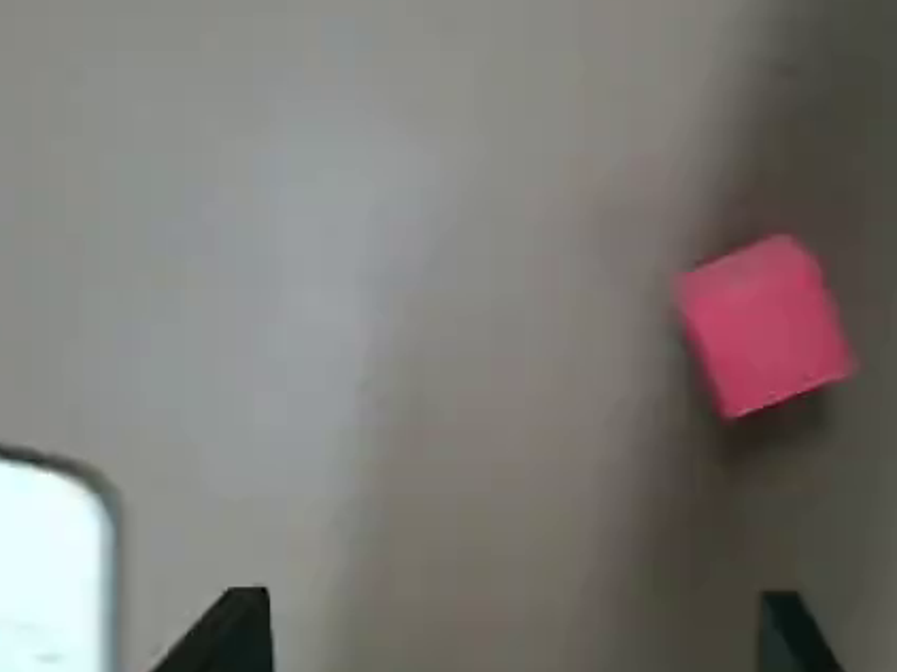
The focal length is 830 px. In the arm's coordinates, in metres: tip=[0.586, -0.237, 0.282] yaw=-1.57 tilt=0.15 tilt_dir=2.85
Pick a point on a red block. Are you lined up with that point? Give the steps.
Red block: at (759, 313)
Going straight down, the gripper lands at: (578, 290)
Error right in the picture ≈ 0.082 m
Error up in the picture ≈ 0.002 m
Picture right, in the arm's axes = (cos(yaw), sin(yaw)) = (cos(-1.57), sin(-1.57)) = (0.001, -1.000)
Picture up, in the arm's axes = (-sin(yaw), cos(yaw)) = (1.000, 0.001)
Move = error right * picture right + error up * picture up = 0.082 * (0.001, -1.000) + 0.002 * (1.000, 0.001) = (0.002, -0.082) m
Goal = tip + move = (0.586, -0.237) + (0.002, -0.082) = (0.588, -0.319) m
Length of the move = sqrt(0.002^2 + (-0.082)^2) = 0.082 m
Lined up (within 0.02 m)? 0.082 >= 0.02, so no
